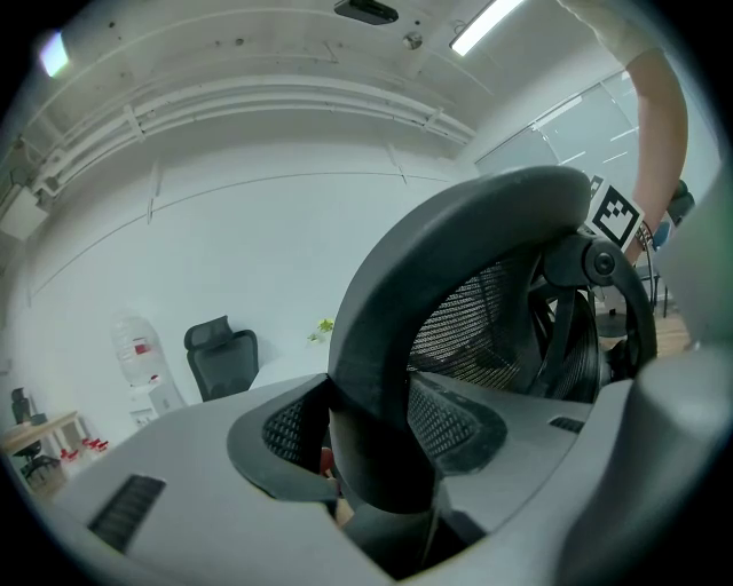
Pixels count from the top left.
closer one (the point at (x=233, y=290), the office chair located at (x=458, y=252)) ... the office chair located at (x=458, y=252)
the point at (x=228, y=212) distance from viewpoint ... 121 centimeters
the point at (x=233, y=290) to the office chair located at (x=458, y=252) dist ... 152 centimeters
